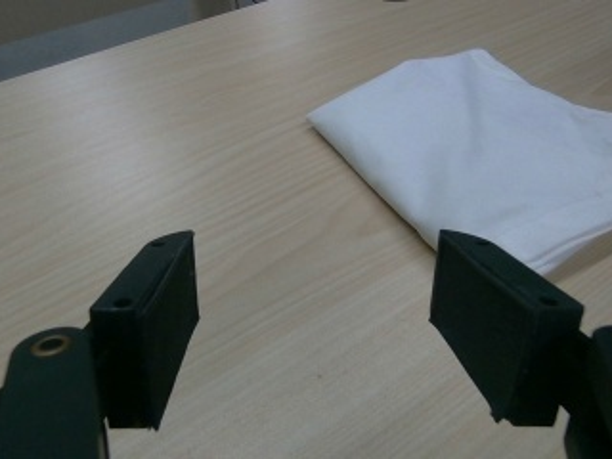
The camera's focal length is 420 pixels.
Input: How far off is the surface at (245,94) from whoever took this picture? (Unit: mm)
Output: 358 millimetres
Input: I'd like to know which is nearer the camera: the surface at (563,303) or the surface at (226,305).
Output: the surface at (563,303)
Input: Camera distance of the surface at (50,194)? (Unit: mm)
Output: 280 millimetres
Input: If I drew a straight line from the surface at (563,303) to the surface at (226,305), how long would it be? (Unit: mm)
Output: 174 millimetres
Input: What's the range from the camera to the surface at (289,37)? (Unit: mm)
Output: 427 millimetres
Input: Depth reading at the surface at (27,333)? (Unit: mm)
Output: 210 millimetres
